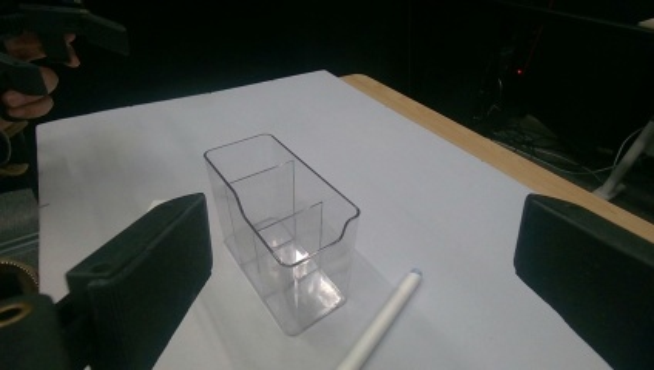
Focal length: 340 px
- i need the depth for the point at column 289, row 355
Answer in a sentence.
- From where the picture was taken, the point at column 289, row 355 is about 9.7 inches away.
- Please tell me the depth of the point at column 323, row 292 as seen from the camera. Answer in a sentence.
- The distance from the camera to the point at column 323, row 292 is 9.7 inches.
- distance the point at column 289, row 355 and the point at column 323, row 292
Answer in a sentence.
- The point at column 289, row 355 and the point at column 323, row 292 are 2.1 inches apart.
- The point at column 244, row 40 or the point at column 188, row 241: which one is nearer the camera? Answer in a sentence.
- Measured from the camera, the closer of the point at column 244, row 40 and the point at column 188, row 241 is the point at column 188, row 241.
- Please identify which of the point at column 235, row 53 and the point at column 80, row 137 is nearest the camera. Answer in a sentence.
- Comparing how far the point at column 235, row 53 and the point at column 80, row 137 are from the camera, the nearer is the point at column 80, row 137.
- How far away from the viewer does the point at column 474, row 204 sit? Answer in a sentence.
- The point at column 474, row 204 is at a depth of 15.6 inches.
